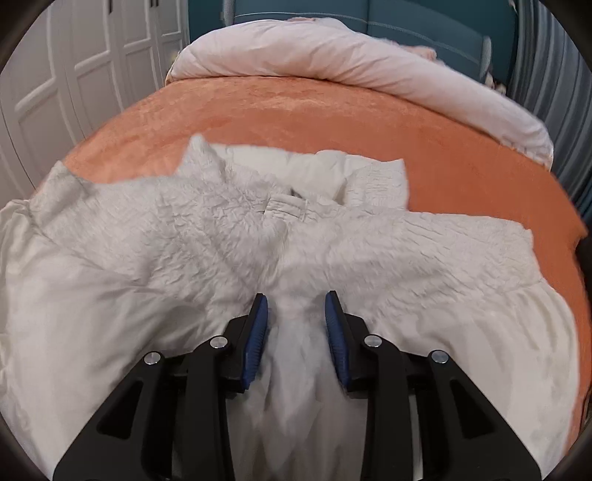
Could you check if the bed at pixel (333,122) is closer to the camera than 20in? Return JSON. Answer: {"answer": true}
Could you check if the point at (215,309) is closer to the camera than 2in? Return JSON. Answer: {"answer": false}
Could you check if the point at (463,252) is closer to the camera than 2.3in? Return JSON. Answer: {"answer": false}
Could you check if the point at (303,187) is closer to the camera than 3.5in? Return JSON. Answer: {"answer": false}
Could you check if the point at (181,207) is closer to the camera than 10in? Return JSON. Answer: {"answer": true}
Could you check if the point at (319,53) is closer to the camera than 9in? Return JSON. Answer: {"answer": false}
